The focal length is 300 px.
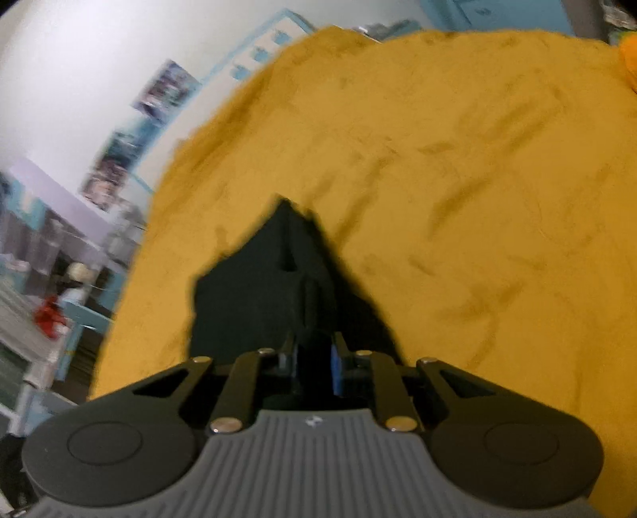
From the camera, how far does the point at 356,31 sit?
119.0 cm

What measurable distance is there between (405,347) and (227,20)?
2027mm

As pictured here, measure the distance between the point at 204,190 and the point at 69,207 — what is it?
58.16 inches

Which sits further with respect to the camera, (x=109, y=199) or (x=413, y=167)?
(x=109, y=199)

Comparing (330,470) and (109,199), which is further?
(109,199)

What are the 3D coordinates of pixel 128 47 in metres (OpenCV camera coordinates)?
(-1.235, -1.453, 1.258)

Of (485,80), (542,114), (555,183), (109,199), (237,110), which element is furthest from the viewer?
(109,199)

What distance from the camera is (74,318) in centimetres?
119.8

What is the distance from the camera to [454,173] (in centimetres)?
24.0

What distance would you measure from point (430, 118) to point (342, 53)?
3.685ft

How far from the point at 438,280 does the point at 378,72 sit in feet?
2.11

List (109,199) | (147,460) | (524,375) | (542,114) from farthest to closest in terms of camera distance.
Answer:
1. (109,199)
2. (542,114)
3. (524,375)
4. (147,460)

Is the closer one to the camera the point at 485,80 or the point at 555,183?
the point at 555,183

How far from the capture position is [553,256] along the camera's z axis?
13.3cm

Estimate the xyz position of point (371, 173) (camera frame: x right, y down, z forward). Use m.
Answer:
(0.066, -0.114, 0.346)

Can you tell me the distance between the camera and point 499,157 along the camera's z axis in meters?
0.21

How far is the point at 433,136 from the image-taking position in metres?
0.30

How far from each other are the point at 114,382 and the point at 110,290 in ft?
5.13

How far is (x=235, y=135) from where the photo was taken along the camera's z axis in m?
1.40

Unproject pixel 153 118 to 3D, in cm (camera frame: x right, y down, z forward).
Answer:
(-108.7, -100.0, 160.4)

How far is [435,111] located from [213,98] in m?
1.73

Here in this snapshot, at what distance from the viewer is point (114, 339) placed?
0.88 meters

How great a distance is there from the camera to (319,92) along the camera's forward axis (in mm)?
890
